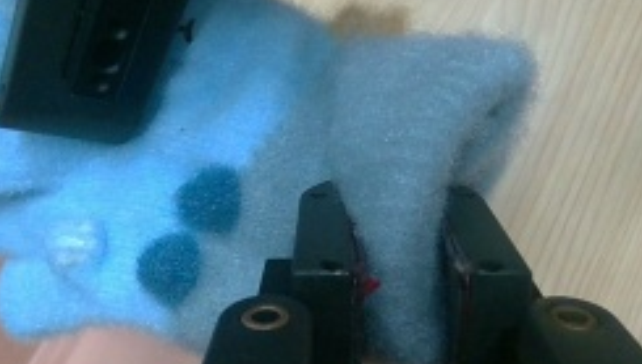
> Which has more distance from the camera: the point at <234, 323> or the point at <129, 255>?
the point at <129, 255>
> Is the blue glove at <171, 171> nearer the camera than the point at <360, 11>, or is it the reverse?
the blue glove at <171, 171>
